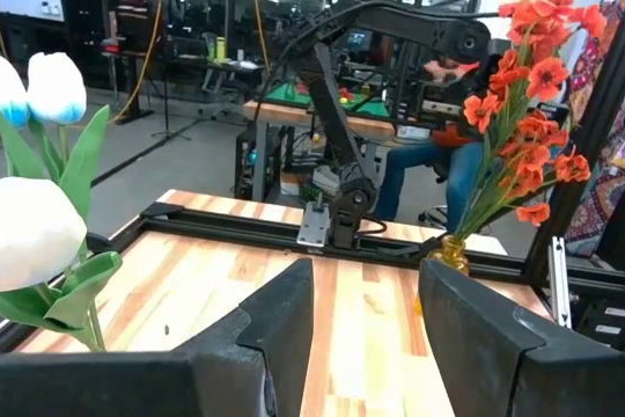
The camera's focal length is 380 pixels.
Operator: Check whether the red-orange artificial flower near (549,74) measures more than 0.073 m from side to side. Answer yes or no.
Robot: no
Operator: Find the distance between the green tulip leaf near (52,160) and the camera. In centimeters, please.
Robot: 25.0 cm
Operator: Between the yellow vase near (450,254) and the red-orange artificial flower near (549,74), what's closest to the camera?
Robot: the red-orange artificial flower
